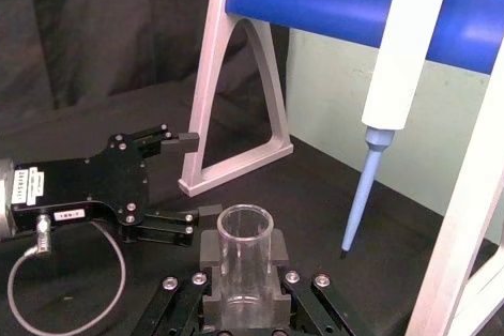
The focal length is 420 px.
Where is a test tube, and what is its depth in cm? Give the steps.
Pixel: (245, 224)
Edges: (220, 266), (270, 266)
Span in pixels = 270 − 220 = 50 px
Physical span ≈ 1.6 cm
Distance = focal length × physical span / span in pixels = 420 × 1.6 / 50 = 13.4 cm
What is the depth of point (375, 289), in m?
0.373
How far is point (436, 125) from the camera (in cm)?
75.0
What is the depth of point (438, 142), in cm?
75.8
